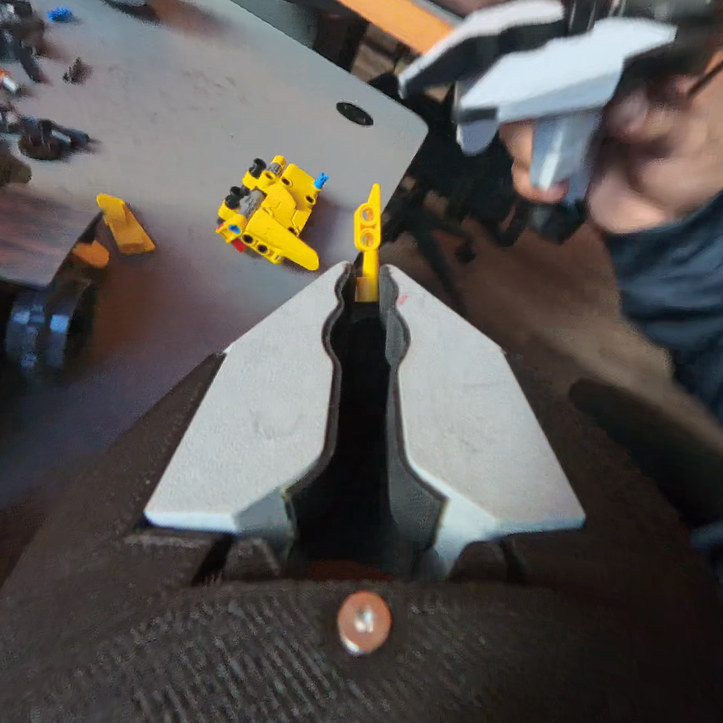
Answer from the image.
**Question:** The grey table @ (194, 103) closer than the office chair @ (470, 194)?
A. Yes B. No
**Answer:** A

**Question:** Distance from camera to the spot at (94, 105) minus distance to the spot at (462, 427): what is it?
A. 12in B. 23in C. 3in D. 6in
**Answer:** D

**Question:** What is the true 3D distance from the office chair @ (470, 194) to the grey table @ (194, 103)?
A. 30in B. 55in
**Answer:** A

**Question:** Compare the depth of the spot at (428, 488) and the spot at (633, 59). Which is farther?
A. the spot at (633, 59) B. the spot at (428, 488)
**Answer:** A

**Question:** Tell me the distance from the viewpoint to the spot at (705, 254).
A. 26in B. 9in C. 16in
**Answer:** B

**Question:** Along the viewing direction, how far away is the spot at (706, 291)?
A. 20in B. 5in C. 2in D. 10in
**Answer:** D

